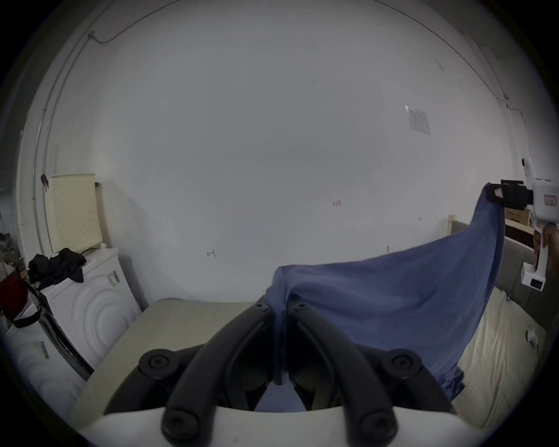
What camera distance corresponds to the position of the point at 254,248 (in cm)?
77.8

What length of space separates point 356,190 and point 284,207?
36.7 centimetres

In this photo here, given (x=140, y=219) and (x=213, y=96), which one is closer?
(x=213, y=96)

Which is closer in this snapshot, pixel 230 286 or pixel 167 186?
pixel 167 186

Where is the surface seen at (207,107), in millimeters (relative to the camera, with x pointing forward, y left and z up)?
(623, 348, 567)

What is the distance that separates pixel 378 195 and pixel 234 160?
0.726m

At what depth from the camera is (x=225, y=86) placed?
0.601 meters

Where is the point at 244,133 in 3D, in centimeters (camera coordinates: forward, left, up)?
(66.5, 15.9, 41.1)

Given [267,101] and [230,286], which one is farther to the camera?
[230,286]

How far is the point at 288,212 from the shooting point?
29.56 inches

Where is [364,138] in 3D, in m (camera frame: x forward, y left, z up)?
(0.688, -0.422, 0.426)

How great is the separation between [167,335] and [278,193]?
814 mm

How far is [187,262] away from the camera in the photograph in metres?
0.786

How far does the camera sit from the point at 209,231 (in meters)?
0.755

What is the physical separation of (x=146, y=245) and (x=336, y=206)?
3.499ft

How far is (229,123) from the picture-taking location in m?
0.651

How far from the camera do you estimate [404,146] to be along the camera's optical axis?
697 millimetres

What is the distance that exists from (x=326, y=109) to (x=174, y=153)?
30.37 inches

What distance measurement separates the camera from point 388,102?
0.637m

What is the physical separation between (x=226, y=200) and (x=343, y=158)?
0.584 metres

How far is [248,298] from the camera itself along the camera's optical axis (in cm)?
83.2
